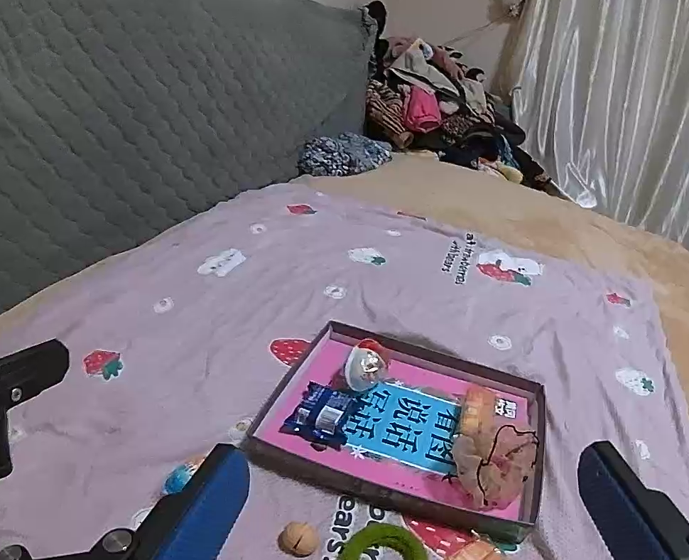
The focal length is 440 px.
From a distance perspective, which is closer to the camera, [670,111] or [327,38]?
[327,38]

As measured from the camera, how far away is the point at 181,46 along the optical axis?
836 mm

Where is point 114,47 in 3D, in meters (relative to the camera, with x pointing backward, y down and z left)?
(-0.673, -0.454, 0.461)

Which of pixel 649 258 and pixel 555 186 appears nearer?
pixel 649 258

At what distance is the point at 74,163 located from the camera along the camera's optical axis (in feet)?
2.18

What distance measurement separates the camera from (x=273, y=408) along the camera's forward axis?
477 millimetres

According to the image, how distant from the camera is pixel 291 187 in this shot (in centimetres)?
112.3

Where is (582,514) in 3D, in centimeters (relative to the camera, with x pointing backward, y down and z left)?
(-36.9, 25.2, -25.1)

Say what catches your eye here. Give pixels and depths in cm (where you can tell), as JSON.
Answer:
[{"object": "orange snack bar", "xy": [477, 408]}, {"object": "tan scrunchie", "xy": [495, 461], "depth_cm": 39.4}, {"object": "blue egg toy", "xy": [180, 475]}, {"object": "shallow pink-lined box tray", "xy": [534, 397], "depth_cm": 52.4}, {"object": "walnut", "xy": [297, 537], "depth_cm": 32.7}, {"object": "blue snack packet", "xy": [321, 415], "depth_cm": 45.7}]

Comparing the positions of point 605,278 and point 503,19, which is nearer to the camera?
point 605,278

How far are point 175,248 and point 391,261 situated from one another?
0.41 m

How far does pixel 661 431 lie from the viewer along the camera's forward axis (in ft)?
1.56

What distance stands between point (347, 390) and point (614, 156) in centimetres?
244.1

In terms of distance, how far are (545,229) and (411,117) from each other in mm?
862

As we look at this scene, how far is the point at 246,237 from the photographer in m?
0.84

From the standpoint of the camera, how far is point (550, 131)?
2.25m

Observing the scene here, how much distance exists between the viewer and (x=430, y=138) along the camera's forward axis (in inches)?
73.59

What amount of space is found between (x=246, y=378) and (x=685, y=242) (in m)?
2.90
